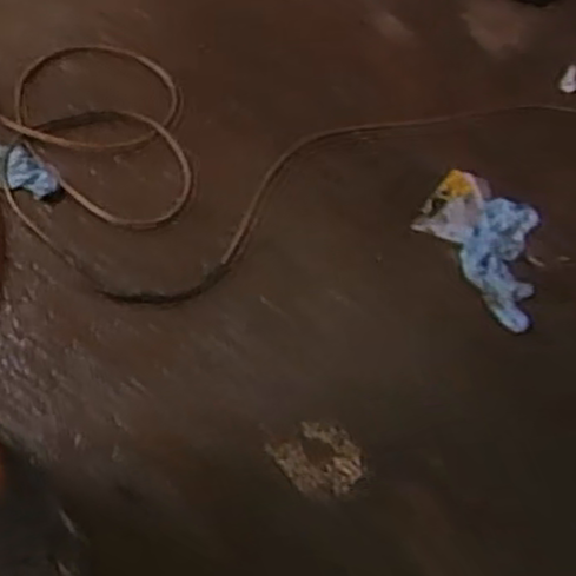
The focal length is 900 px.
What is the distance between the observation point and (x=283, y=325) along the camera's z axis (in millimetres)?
1061

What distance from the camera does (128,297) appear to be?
1.05 meters

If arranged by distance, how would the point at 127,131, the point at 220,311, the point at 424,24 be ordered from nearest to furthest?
the point at 220,311, the point at 127,131, the point at 424,24

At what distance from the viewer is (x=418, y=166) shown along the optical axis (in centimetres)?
126.5

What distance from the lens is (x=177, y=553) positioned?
92.3cm

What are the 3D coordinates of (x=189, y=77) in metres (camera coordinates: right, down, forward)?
(-0.148, -0.316, 1.324)

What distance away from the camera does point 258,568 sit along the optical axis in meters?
0.93

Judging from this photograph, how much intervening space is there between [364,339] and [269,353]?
0.410 feet

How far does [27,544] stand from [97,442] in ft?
0.48

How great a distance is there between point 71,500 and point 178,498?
11.3 centimetres

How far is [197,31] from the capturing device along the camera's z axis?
4.451 ft

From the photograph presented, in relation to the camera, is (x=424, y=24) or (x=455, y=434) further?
(x=424, y=24)

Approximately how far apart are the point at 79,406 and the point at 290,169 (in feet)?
1.39

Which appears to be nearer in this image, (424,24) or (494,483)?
(494,483)

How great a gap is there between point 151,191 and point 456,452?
488 millimetres

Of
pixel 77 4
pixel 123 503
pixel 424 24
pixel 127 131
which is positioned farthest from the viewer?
pixel 77 4

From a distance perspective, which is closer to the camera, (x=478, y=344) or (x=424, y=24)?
(x=478, y=344)

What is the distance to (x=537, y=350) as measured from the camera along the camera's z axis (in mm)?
1005

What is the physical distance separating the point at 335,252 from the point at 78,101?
15.74 inches

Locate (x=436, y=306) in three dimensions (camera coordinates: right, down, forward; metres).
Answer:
(0.172, 0.021, 1.084)

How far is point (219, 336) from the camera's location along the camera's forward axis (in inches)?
40.53

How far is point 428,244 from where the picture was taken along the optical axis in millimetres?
1162

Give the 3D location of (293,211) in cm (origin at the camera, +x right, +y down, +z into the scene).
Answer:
(0.7, -9.7, 113.4)
